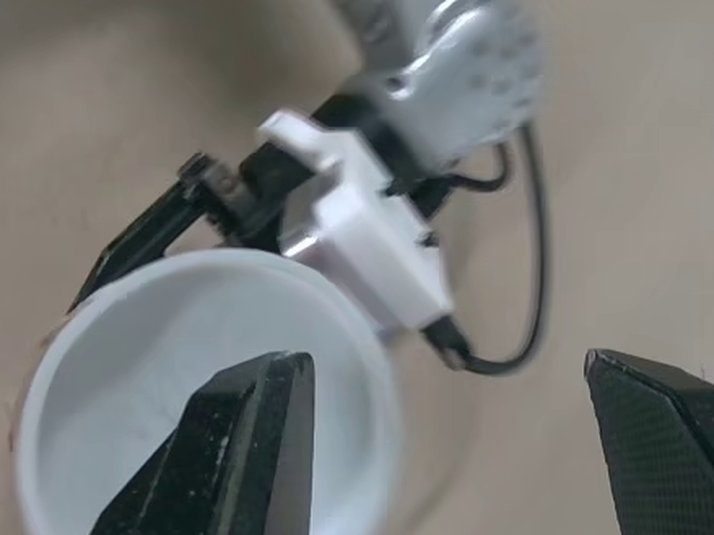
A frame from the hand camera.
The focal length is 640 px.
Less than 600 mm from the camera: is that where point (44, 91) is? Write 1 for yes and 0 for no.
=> 1
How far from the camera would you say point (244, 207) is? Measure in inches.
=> Its depth is about 8.1 in.
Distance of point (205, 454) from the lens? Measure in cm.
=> I'd estimate 6.7 cm.
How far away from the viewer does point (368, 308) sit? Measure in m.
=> About 0.162 m.
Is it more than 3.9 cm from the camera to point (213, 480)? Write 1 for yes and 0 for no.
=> 1
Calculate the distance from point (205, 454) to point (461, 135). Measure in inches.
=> Around 7.2 in.
